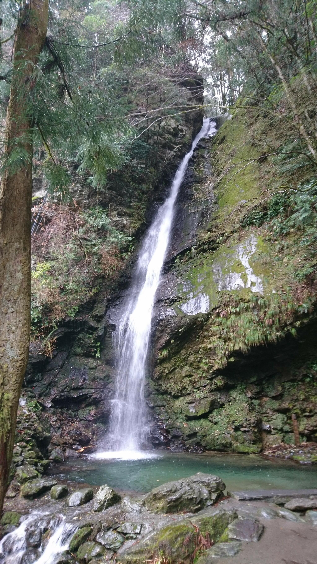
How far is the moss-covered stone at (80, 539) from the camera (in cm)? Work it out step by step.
Edges: (90, 527), (69, 550)
Physical size ~ 38.0 cm
Size in the image = sqrt((90 - 69)**2 + (550 - 527)**2) = 31 px
Focal length ~ 300 px
Depth = focal length * physical size / size in the image = 300 * 38.0 / 31 = 367.7 cm
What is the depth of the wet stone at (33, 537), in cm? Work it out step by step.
Edges: (35, 528), (34, 547)
Physical size ~ 24.5 cm
Size in the image = sqrt((35 - 34)**2 + (547 - 528)**2) = 19 px
Depth = focal length * physical size / size in the image = 300 * 24.5 / 19 = 386.8 cm
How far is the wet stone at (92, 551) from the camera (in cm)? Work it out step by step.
Edges: (77, 557), (102, 545)
Physical size ~ 31.4 cm
Size in the image = sqrt((102 - 77)**2 + (557 - 545)**2) = 28 px
Depth = focal length * physical size / size in the image = 300 * 31.4 / 28 = 336.4 cm
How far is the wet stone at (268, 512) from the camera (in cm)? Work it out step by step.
Edges: (257, 511), (277, 515)
Physical size ~ 22.8 cm
Size in the image = sqrt((277 - 257)**2 + (515 - 511)**2) = 20 px
Depth = focal length * physical size / size in the image = 300 * 22.8 / 20 = 342.0 cm
